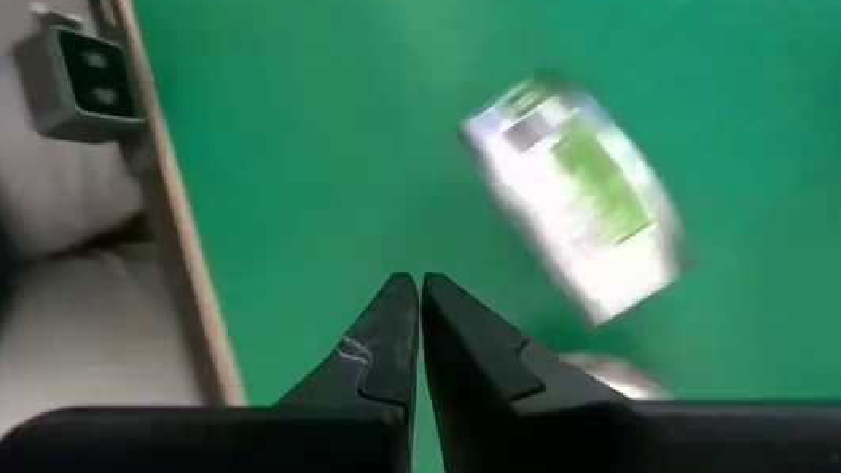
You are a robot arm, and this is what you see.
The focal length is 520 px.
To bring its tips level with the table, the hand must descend 12.5 cm.
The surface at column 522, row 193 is 8.3 cm above the table.
